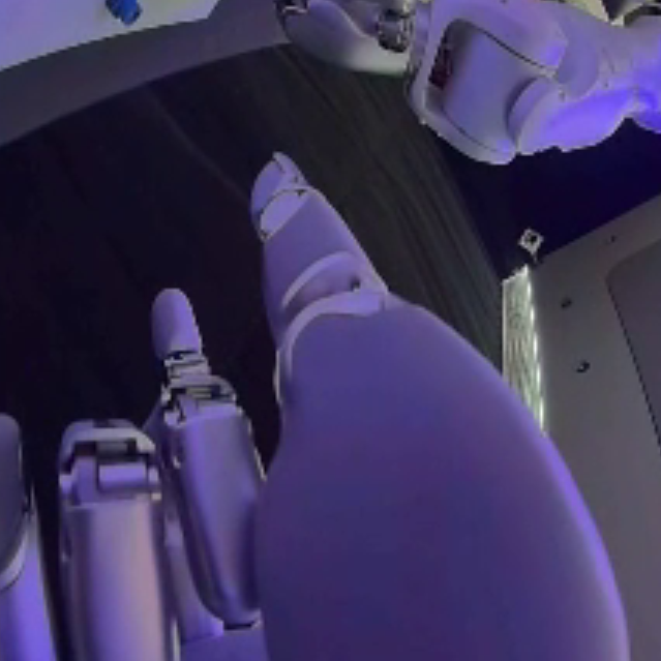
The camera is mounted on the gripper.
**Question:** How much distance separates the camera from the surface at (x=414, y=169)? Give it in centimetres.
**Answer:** 210.6 cm from the camera.

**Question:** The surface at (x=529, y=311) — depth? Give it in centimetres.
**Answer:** The surface at (x=529, y=311) sits about 235.6 cm away.

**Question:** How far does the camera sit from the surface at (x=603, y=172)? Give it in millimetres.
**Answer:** 2445 mm from the camera.

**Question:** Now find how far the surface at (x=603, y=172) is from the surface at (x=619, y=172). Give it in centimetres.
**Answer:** 11.7 cm or so.

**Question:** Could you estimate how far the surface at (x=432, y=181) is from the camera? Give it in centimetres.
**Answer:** 230.0 cm from the camera.

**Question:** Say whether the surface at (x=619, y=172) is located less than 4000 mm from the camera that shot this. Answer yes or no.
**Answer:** Yes.

